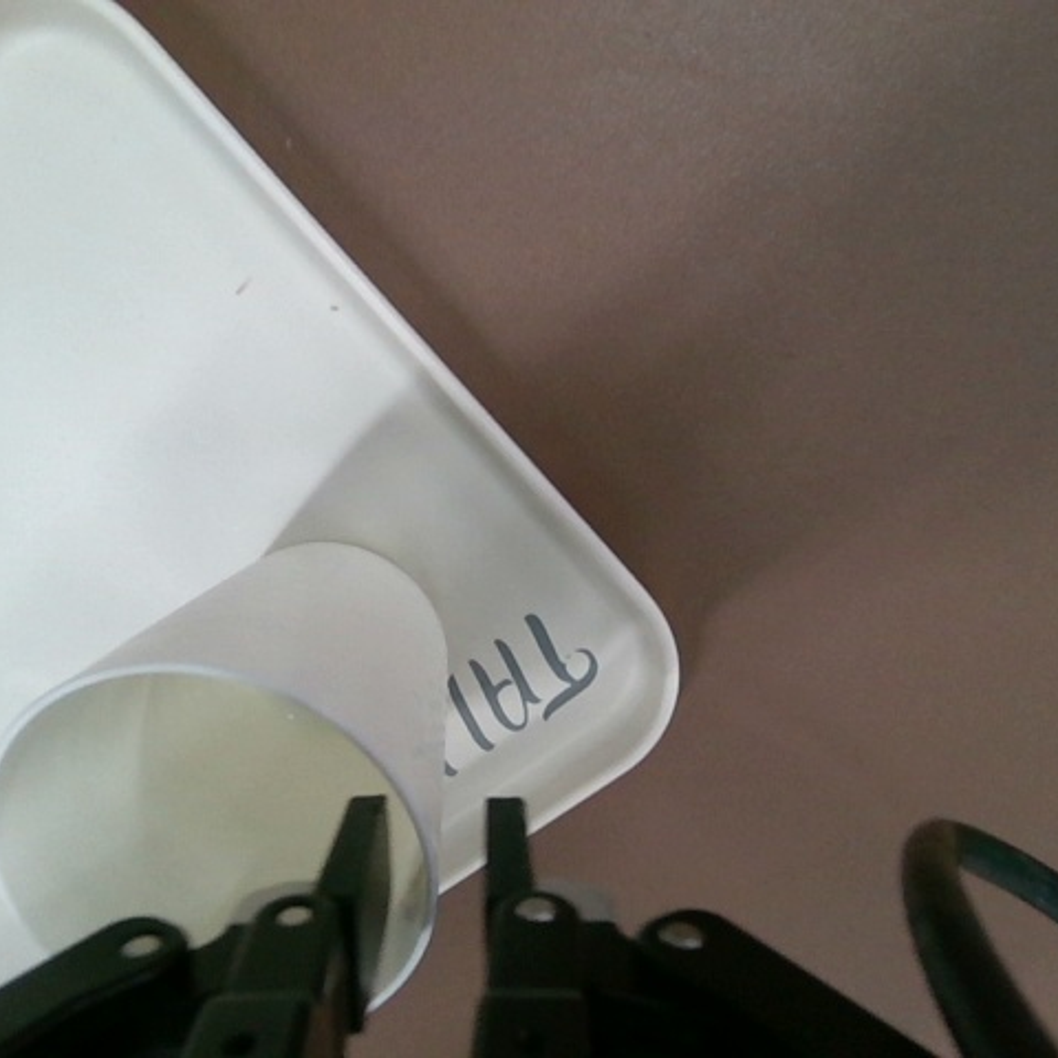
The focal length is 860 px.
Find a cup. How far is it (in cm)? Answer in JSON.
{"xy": [173, 783], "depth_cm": 18.1}
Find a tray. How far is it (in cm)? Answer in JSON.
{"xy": [91, 375], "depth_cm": 19.8}
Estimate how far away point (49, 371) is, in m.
0.199
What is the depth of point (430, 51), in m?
0.173
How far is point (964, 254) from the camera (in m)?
0.175
